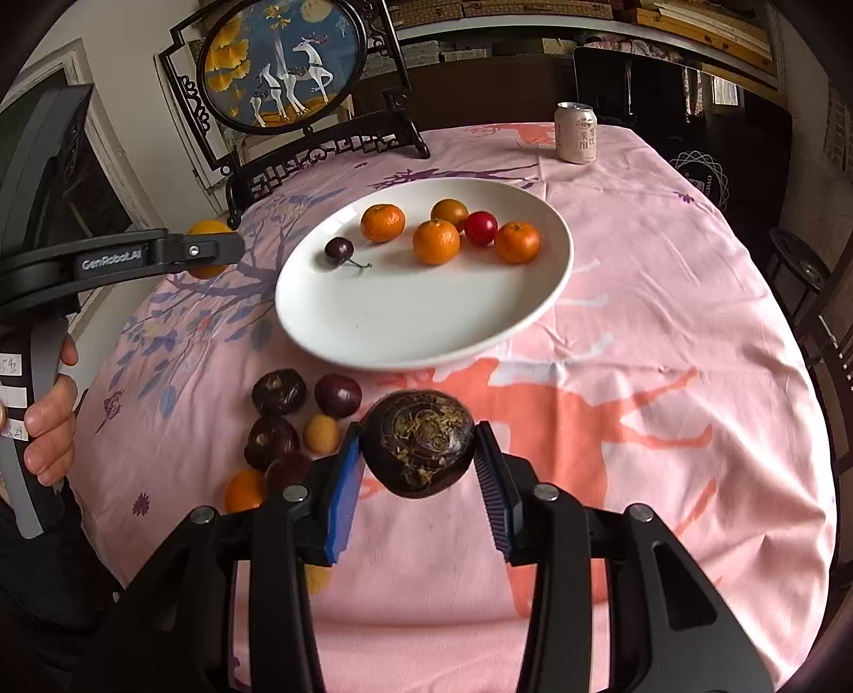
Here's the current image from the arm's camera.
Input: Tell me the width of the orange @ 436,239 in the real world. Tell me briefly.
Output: The orange @ 436,239: about 3.9 centimeters.
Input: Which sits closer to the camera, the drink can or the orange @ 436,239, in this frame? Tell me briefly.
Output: The orange is nearer the lens.
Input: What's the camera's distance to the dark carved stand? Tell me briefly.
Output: About 50.7 centimeters.
